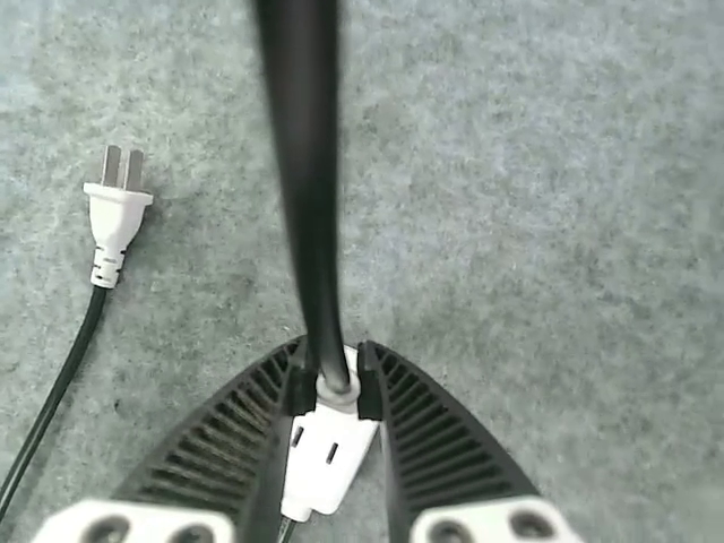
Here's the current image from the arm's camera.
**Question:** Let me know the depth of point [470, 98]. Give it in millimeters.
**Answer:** 218

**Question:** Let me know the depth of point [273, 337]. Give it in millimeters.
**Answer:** 207

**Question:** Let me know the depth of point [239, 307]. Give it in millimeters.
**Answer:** 213

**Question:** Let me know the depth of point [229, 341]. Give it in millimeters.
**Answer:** 210

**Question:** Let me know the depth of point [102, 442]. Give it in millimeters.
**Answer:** 209

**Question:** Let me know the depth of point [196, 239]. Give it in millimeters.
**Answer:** 225

